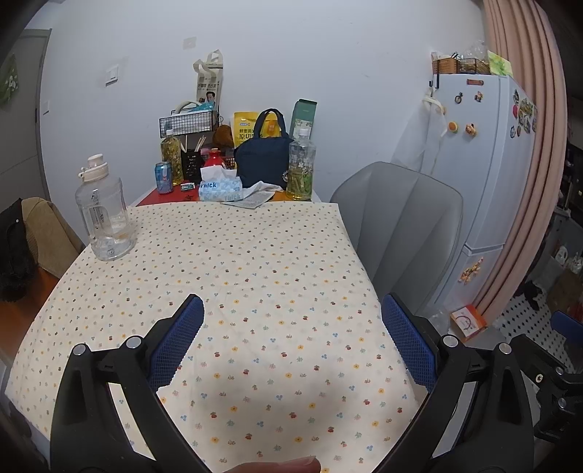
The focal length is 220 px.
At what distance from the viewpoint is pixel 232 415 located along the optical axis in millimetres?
182

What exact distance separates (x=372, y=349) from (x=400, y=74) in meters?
1.293

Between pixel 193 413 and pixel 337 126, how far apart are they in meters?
1.185

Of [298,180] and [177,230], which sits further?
[298,180]

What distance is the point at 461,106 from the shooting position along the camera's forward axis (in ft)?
2.420

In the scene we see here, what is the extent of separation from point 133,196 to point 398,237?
1326 mm

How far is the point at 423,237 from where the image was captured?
22.86 inches

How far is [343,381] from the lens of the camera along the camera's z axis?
0.757 ft

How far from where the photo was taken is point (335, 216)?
648 millimetres

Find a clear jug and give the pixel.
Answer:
(104,218)

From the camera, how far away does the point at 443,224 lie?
514mm

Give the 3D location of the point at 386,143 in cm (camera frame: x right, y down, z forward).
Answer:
(52.7, -49.8, 109.1)

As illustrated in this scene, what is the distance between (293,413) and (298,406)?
11mm

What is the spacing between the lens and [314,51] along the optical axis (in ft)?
2.680

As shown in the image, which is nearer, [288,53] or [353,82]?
[288,53]

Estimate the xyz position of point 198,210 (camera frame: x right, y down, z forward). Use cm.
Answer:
(-27.4, -6.8, 61.8)

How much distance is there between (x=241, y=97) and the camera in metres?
0.906

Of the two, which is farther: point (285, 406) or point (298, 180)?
point (298, 180)
